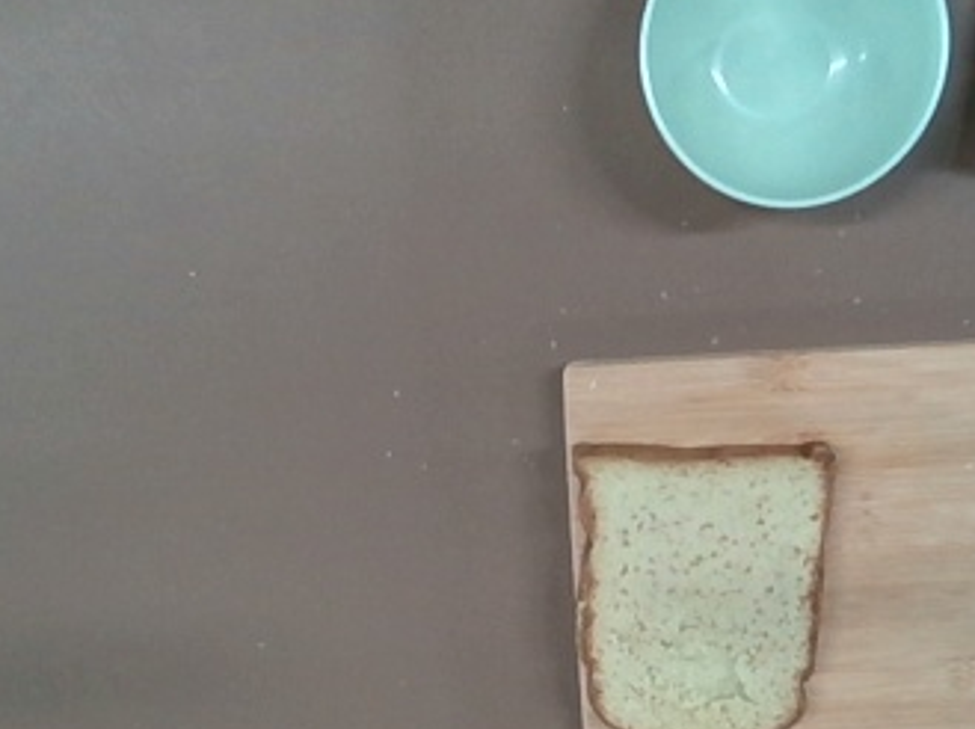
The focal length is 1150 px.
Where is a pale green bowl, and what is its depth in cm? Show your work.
Position in the image: (798, 37)
Edges: (641, 45), (946, 45)
Span in pixels = 946 - 641 = 305 px
True span ~ 11.9 cm
Depth = focal length * true span / span in pixels = 1150 * 11.9 / 305 = 44.9 cm
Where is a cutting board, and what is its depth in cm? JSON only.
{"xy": [943, 721], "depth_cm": 54.7}
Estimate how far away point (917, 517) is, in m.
0.525
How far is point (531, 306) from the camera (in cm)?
52.2
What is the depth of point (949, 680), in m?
0.542
